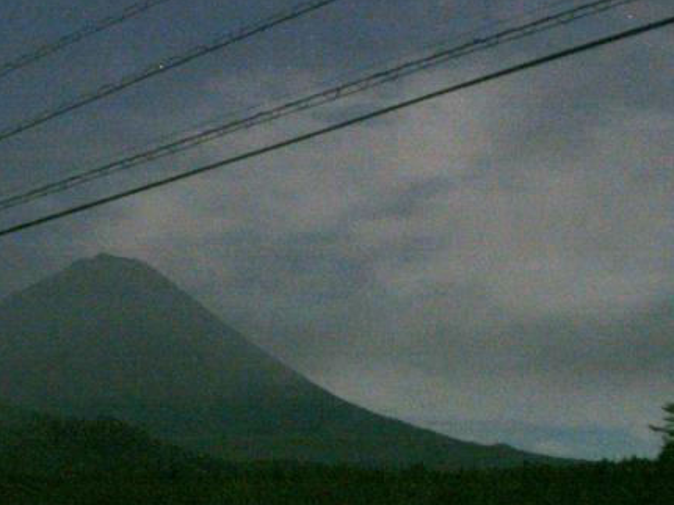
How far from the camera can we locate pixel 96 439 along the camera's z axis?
23767 mm

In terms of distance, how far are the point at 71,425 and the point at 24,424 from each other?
117 centimetres

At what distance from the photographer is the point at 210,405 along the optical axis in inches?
1216

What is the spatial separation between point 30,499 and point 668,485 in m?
10.0

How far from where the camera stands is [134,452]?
2344cm

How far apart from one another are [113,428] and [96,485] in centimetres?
333

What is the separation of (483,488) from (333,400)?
32.9 ft

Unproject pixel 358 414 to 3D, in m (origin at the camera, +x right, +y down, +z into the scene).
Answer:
(0.41, 3.17, 26.62)

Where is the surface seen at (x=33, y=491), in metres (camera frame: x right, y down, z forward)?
(-4.80, 3.79, 21.30)

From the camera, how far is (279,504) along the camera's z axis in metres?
19.2

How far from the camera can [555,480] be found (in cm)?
1746

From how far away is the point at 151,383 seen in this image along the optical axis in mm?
32029

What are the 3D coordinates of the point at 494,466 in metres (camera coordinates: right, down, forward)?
(2.27, 3.08, 19.67)

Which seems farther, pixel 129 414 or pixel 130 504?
pixel 129 414

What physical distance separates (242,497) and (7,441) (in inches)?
258

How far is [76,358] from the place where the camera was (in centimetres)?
3305

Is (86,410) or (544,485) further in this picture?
(86,410)

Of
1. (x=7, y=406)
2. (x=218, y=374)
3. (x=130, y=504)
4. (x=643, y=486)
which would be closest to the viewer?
(x=643, y=486)

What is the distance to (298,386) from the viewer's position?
3001cm

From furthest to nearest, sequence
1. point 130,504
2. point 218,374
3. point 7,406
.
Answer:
point 218,374, point 7,406, point 130,504

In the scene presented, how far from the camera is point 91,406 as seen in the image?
30.4 m

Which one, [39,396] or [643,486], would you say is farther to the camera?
[39,396]

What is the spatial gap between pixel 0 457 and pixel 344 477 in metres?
7.55
